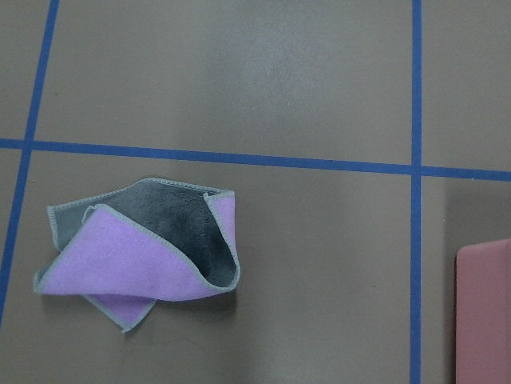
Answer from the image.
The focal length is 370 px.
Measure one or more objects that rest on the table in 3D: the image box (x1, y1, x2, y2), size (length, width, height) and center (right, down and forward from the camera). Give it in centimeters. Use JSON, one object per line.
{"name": "purple and gray cloth", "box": [34, 178, 240, 332], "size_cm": [18.6, 13.0, 5.4], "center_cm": [-10.7, 5.4, 34.0]}

